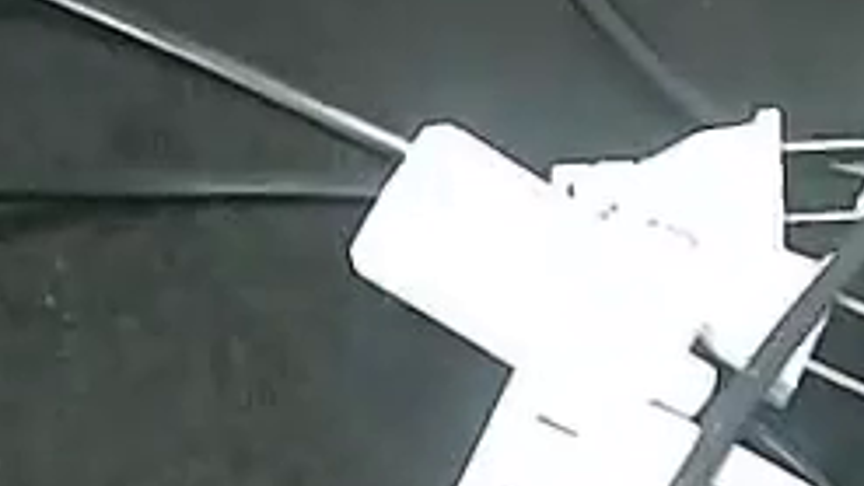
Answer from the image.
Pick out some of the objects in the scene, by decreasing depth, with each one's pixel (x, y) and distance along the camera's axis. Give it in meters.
- white electrical plug: [718, 194]; 0.252 m
- white electrical plug: [466, 236]; 0.236 m

